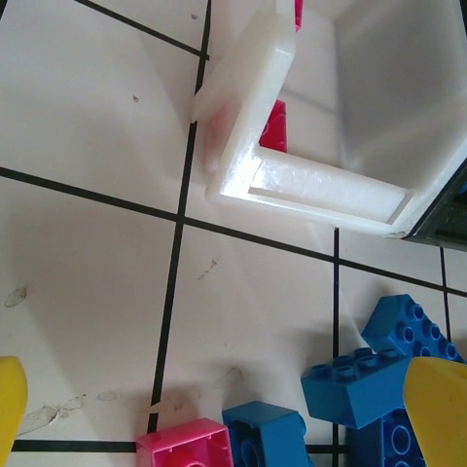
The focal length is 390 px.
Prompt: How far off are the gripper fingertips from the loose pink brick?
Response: 6.7cm

